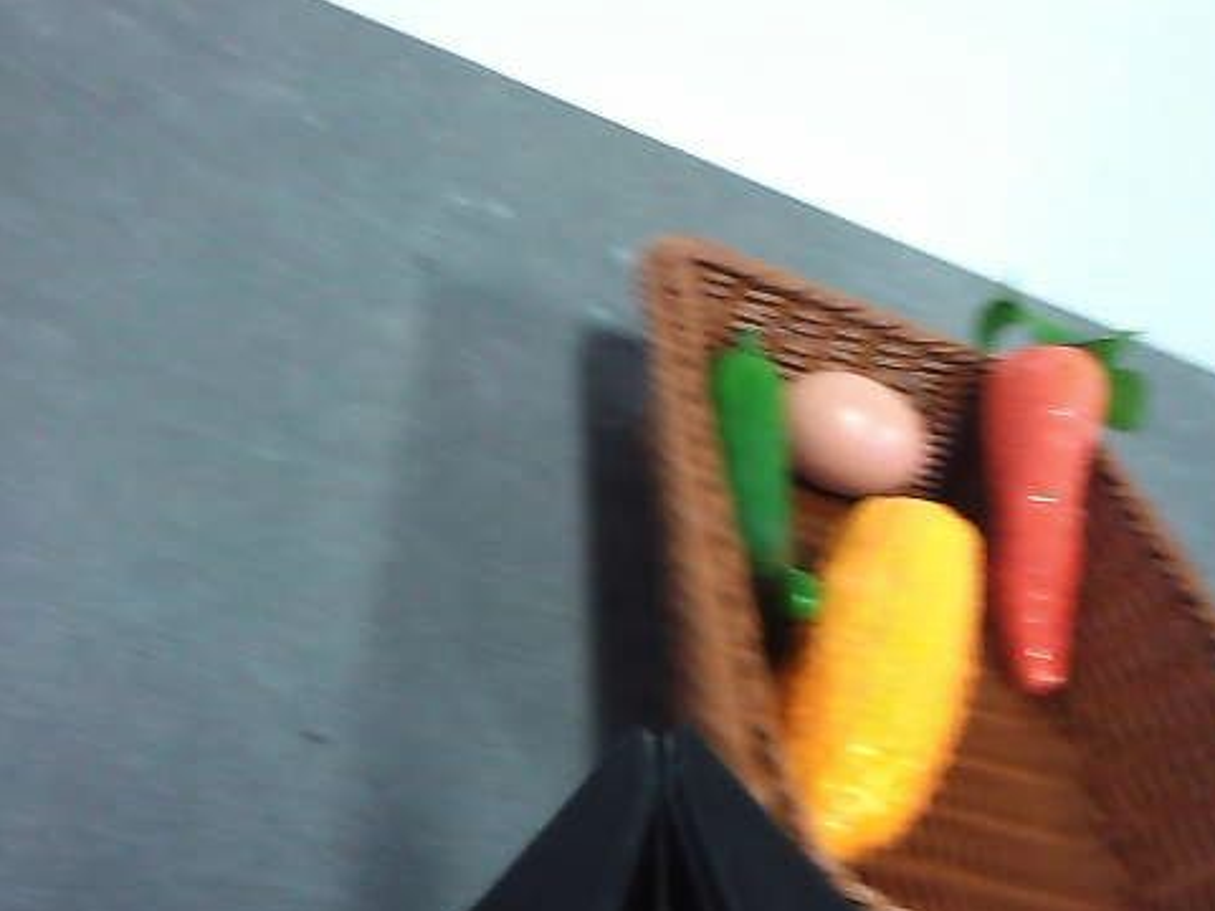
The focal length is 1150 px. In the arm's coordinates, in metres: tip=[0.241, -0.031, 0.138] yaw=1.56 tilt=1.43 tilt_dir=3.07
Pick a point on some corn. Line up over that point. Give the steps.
Corn: pixel (882, 681)
Going straight down, the gripper lands: below the image
Gap right in the image: about 0.083 m
Gap up in the image: about 0.123 m
Image right, in the arm's axes = (cos(yaw), sin(yaw)) = (cos(1.56), sin(1.56)) = (0.011, 1.000)
Image up, in the arm's axes = (-sin(yaw), cos(yaw)) = (-1.000, 0.011)
Move = gap right * image right + gap up * image up = 0.083 * (0.011, 1.000) + 0.123 * (-1.000, 0.011) = (-0.122, 0.084) m
Target = tip + move = (0.241, -0.031) + (-0.122, 0.084) = (0.119, 0.053) m
Length of the move = sqrt((-0.122)^2 + 0.084^2) = 0.148 m
Lined up already (within 0.02 m)? 0.148 >= 0.02, so no
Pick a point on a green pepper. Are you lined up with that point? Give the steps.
Green pepper: pixel (747, 385)
Going straight down, the gripper lands: below the image
Gap right in the image: about 0.057 m
Gap up in the image: about 0.266 m
Image right, in the arm's axes = (cos(yaw), sin(yaw)) = (cos(1.56), sin(1.56)) = (0.011, 1.000)
Image up, in the arm's axes = (-sin(yaw), cos(yaw)) = (-1.000, 0.011)
Move = gap right * image right + gap up * image up = 0.057 * (0.011, 1.000) + 0.266 * (-1.000, 0.011) = (-0.265, 0.060) m
Target = tip + move = (0.241, -0.031) + (-0.265, 0.060) = (-0.024, 0.029) m
Length of the move = sqrt((-0.265)^2 + 0.060^2) = 0.272 m
Lined up (within 0.02 m)? 0.272 >= 0.02, so no
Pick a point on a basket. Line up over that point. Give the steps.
Basket: pixel (1140, 871)
Going straight down, the gripper lands: below the image
Gap right in the image: about 0.192 m
Gap up in the image: about 0.140 m
Image right, in the arm's axes = (cos(yaw), sin(yaw)) = (cos(1.56), sin(1.56)) = (0.011, 1.000)
Image up, in the arm's axes = (-sin(yaw), cos(yaw)) = (-1.000, 0.011)
Move = gap right * image right + gap up * image up = 0.192 * (0.011, 1.000) + 0.140 * (-1.000, 0.011) = (-0.138, 0.194) m
Target = tip + move = (0.241, -0.031) + (-0.138, 0.194) = (0.103, 0.163) m
Length of the move = sqrt((-0.138)^2 + 0.194^2) = 0.238 m
Lined up already (within 0.02 m)? 0.238 >= 0.02, so no
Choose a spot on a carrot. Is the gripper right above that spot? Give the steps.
Carrot: pixel (1044, 398)
Going straight down, the gripper lands: below the image
Gap right in the image: about 0.164 m
Gap up in the image: about 0.290 m
Image right, in the arm's axes = (cos(yaw), sin(yaw)) = (cos(1.56), sin(1.56)) = (0.011, 1.000)
Image up, in the arm's axes = (-sin(yaw), cos(yaw)) = (-1.000, 0.011)
Move = gap right * image right + gap up * image up = 0.164 * (0.011, 1.000) + 0.290 * (-1.000, 0.011) = (-0.288, 0.167) m
Target = tip + move = (0.241, -0.031) + (-0.288, 0.167) = (-0.047, 0.136) m
Length of the move = sqrt((-0.288)^2 + 0.167^2) = 0.333 m
Lined up (within 0.02 m)? 0.333 >= 0.02, so no
